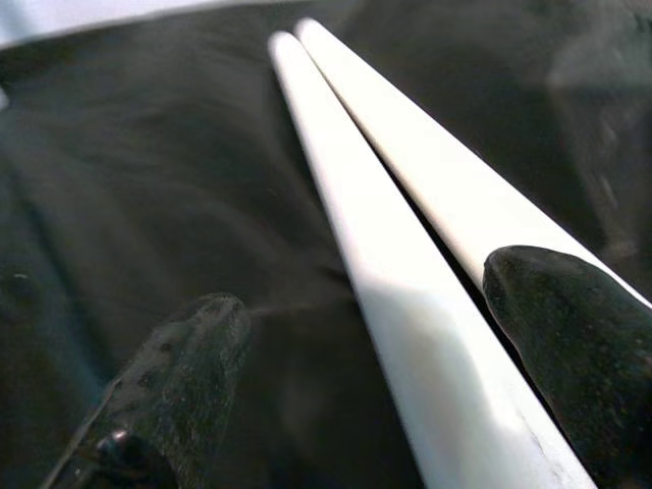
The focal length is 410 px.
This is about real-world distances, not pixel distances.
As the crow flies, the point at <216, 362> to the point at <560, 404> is six centimetres.
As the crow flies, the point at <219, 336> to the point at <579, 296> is seven centimetres.
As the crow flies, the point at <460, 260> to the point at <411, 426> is six centimetres.
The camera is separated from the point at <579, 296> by seven centimetres.
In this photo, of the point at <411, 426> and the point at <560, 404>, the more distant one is the point at <411, 426>.
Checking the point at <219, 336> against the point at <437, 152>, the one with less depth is the point at <219, 336>.
